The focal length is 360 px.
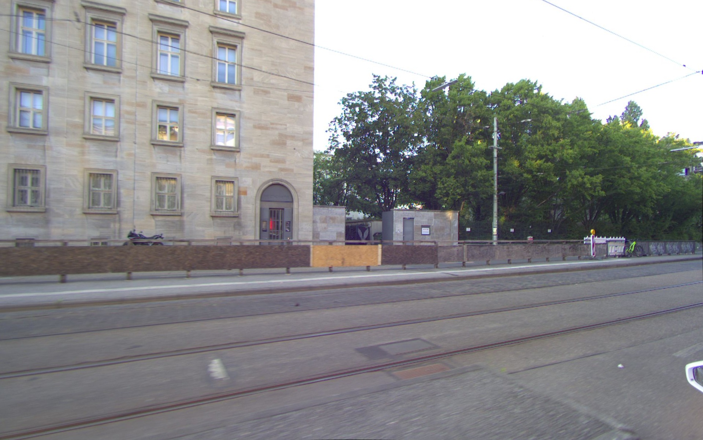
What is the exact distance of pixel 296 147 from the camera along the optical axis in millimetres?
24785

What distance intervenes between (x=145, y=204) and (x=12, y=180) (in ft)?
21.0

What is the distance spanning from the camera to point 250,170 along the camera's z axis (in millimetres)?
23704

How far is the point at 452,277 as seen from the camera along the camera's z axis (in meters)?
11.4

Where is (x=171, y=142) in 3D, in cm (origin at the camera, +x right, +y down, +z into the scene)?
(-1116, -466, 2195)

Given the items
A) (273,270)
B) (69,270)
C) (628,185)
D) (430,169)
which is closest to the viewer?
(69,270)

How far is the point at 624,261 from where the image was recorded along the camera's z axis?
56.1 feet

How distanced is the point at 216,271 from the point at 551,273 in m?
11.5

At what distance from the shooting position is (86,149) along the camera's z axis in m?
20.5

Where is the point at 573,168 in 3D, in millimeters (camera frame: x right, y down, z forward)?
(18062, -4237, 29647)

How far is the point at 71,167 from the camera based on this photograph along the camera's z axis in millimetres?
20218

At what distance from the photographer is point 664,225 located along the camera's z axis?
1847 inches

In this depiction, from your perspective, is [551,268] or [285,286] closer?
[285,286]

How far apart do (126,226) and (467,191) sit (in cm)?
2413

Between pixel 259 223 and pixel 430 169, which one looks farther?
pixel 430 169

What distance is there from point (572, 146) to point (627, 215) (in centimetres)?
1832

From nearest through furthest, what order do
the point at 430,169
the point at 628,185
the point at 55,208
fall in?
1. the point at 55,208
2. the point at 430,169
3. the point at 628,185

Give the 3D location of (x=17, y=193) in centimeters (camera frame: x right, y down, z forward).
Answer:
(-1828, -153, 1955)

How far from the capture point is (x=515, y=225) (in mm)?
33148

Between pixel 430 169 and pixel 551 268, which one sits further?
pixel 430 169

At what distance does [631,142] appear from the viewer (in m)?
34.3

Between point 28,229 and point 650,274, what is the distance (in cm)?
2863

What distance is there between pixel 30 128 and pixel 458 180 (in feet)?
90.5
